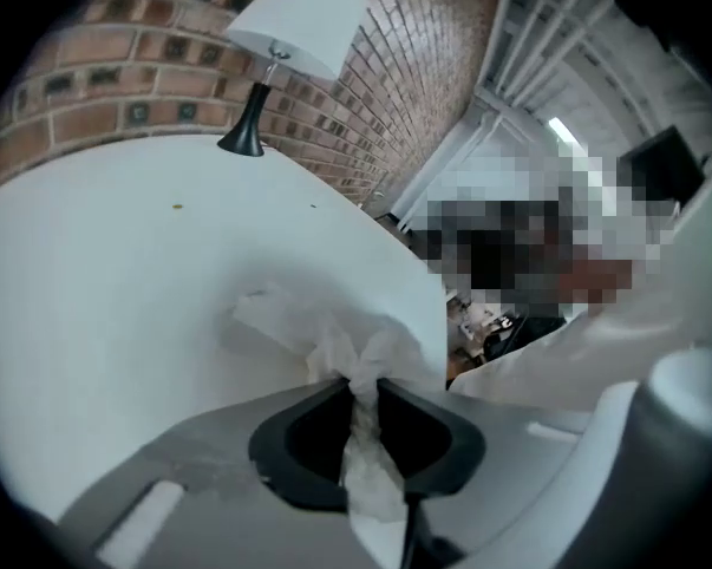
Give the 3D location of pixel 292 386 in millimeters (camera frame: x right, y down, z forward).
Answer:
(-45, 71, 110)

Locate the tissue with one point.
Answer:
(327, 337)

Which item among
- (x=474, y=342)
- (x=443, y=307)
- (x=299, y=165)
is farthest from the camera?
(x=474, y=342)

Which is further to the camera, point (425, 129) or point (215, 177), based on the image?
point (425, 129)

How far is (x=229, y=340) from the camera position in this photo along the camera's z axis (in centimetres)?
9.3

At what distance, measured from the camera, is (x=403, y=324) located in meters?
0.194

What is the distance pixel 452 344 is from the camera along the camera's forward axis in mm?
1746

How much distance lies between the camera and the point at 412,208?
9.469ft

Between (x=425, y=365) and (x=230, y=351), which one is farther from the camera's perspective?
(x=425, y=365)

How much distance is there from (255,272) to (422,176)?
3293 mm

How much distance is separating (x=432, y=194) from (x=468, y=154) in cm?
85.1

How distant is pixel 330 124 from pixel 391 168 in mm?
1126

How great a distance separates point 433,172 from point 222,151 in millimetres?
3177

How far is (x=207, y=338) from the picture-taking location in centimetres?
8.5

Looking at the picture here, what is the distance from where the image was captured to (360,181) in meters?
1.184

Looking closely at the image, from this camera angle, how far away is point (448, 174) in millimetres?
2392

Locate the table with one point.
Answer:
(116, 288)

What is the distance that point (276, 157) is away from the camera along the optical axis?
333 mm

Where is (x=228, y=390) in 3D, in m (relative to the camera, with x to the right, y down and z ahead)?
(-0.069, 0.057, 0.076)
